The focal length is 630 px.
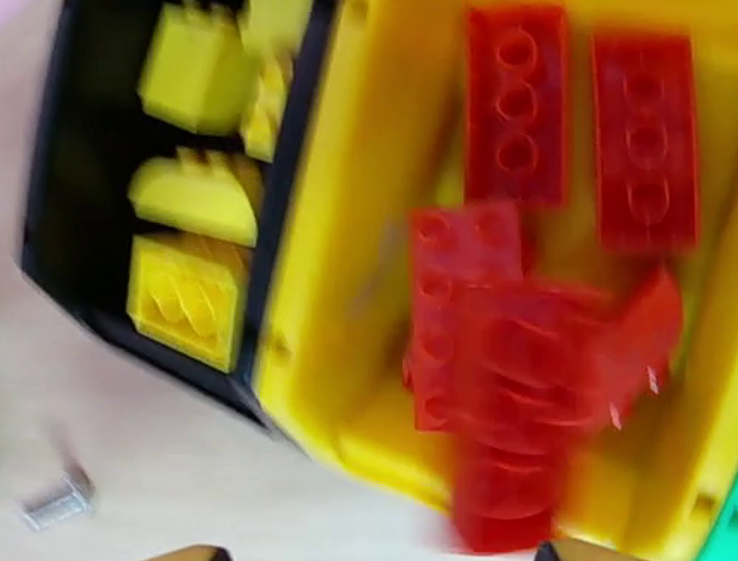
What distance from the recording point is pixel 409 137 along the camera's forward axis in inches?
7.02

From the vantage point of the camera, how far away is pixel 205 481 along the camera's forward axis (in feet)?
0.944

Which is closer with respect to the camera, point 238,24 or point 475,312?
point 475,312

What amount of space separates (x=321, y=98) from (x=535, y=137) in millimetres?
68

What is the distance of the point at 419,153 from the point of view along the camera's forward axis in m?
0.190

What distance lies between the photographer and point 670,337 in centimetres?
16.4

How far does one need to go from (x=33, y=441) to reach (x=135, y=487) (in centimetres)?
10.0

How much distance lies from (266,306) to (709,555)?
5.07 inches

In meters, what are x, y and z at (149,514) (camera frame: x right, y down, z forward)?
(-0.121, 0.129, 0.311)

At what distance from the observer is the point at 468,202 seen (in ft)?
0.605

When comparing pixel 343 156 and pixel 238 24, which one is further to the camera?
pixel 238 24

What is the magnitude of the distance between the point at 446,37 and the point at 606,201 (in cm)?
6.8

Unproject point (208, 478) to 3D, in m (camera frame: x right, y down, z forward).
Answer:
(-0.078, 0.097, 0.287)

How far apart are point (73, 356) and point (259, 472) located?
132 mm

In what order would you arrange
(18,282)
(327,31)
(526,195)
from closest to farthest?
(327,31), (526,195), (18,282)

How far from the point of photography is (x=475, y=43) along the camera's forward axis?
0.598ft

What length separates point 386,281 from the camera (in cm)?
19.9

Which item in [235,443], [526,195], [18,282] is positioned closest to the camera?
[526,195]

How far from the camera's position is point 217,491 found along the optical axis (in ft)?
0.935

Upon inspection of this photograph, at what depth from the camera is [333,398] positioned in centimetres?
18.9

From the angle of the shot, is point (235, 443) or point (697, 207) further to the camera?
point (235, 443)

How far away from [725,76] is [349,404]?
16.6cm

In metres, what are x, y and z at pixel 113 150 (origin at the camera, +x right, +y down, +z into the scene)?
(-0.101, -0.051, 0.228)
